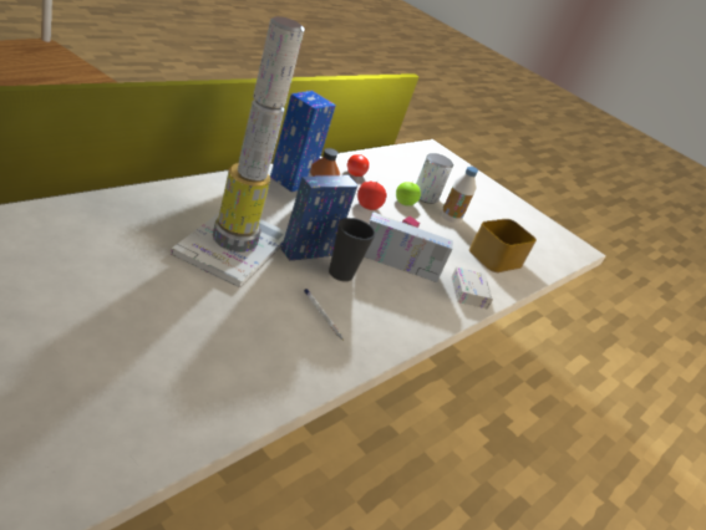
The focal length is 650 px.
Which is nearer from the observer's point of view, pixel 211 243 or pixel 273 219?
pixel 211 243

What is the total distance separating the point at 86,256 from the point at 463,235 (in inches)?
33.17

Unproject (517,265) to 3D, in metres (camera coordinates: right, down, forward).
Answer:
(0.376, 0.001, 1.478)

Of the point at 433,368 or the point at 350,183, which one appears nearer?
the point at 350,183

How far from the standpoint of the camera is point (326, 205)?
3.952 ft

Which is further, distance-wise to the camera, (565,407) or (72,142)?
(565,407)

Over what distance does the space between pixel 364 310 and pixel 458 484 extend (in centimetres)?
77.9

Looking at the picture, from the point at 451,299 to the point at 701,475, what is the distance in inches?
51.89

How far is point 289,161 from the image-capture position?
1437mm

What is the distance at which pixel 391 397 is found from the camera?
191.7cm

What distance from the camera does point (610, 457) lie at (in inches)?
78.26

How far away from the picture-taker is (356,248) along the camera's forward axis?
3.904 feet

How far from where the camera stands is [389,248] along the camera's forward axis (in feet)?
4.31

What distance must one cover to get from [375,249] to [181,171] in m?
0.54

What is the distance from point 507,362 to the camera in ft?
7.28

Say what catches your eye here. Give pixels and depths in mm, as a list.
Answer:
- can [259, 142]: 1079 mm
- book [225, 260]: 1163 mm
- box [318, 215]: 1209 mm
- bin [499, 251]: 1417 mm

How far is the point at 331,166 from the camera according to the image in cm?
136.4

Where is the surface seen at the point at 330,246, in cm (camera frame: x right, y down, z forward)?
(-4.4, -3.6, 128.2)
